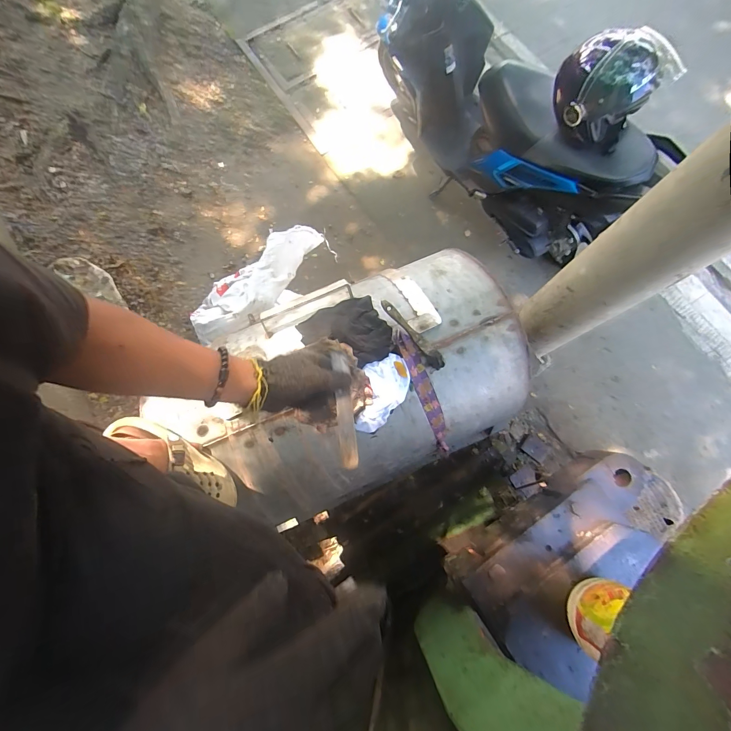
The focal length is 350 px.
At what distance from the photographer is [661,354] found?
1933 millimetres

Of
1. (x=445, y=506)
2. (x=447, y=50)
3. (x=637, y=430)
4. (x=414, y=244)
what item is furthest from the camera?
(x=414, y=244)

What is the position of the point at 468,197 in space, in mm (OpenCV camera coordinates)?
(561, -922, 1944)

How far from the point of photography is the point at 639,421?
1.853 m

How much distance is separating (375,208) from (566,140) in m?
1.162

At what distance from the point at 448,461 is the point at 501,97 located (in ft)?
5.531

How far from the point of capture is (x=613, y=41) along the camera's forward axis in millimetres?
1103

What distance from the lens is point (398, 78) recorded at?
6.656 feet

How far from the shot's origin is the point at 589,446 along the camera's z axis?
5.649 feet

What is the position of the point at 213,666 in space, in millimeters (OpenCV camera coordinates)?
(-88, 173, 195)

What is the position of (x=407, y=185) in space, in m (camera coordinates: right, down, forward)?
(0.254, -1.110, 2.179)

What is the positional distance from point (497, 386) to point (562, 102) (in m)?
1.226

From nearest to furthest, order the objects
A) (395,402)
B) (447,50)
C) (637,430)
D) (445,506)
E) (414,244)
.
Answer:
(395,402)
(445,506)
(447,50)
(637,430)
(414,244)

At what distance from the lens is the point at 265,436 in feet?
2.214

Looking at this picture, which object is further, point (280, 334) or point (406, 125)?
point (406, 125)

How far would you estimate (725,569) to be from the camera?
26.5 centimetres

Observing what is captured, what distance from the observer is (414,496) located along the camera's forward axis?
158.8 centimetres

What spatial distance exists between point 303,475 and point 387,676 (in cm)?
57.0

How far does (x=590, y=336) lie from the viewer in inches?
82.37

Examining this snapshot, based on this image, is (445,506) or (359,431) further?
(445,506)

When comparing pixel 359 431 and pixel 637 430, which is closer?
pixel 359 431

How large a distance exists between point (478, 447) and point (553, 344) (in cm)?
72.7

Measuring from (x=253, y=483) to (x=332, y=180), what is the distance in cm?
227.8
